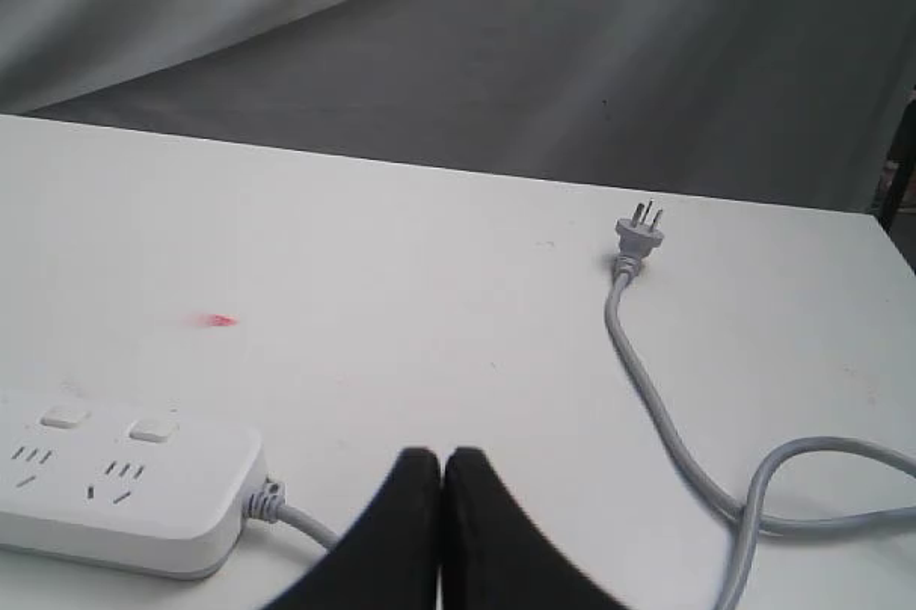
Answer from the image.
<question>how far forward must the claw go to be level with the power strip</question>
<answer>6.3 inches</answer>
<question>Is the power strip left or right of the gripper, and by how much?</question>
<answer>5.1 inches left</answer>
